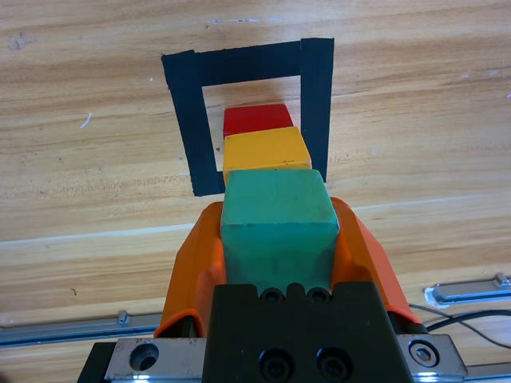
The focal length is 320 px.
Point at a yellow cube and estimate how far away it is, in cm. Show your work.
Location: (279, 148)
Edge pixels: (224, 159), (305, 145)
Size in the image = √((305 - 224)² + (159 - 145)²) = 82 px
Actual size ≈ 3.9 cm
Depth = focal length × actual size / size in the image = 320 × 3.9 / 82 = 15.2 cm
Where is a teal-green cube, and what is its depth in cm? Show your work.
Location: (279, 227)
Edge pixels: (221, 231), (338, 231)
Size in the image = 338 - 221 = 117 px
Actual size ≈ 4.0 cm
Depth = focal length × actual size / size in the image = 320 × 4.0 / 117 = 10.9 cm
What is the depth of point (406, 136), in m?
0.223
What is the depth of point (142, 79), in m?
0.192
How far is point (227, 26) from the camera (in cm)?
17.8
